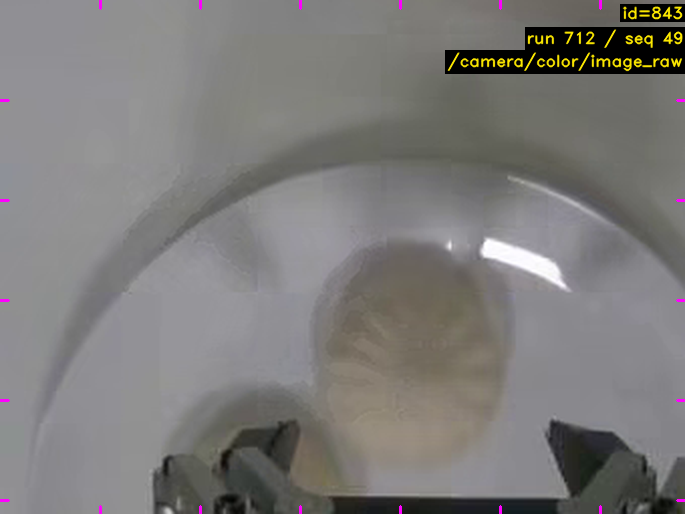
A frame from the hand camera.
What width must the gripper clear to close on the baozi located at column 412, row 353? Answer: 8.6 cm.
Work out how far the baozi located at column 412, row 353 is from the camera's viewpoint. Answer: 28.8 cm.
